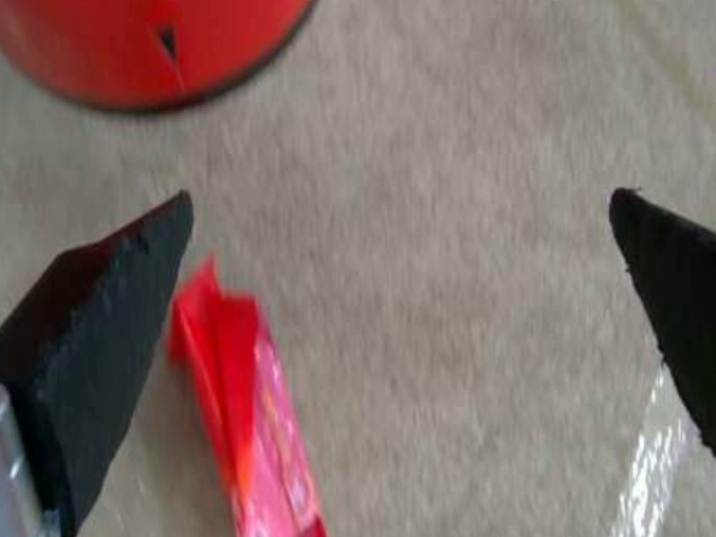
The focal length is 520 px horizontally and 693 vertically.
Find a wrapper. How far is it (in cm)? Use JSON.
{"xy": [251, 414], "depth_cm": 27.3}
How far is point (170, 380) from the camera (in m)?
0.301
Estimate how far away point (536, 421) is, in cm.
39.3
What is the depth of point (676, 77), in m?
0.644
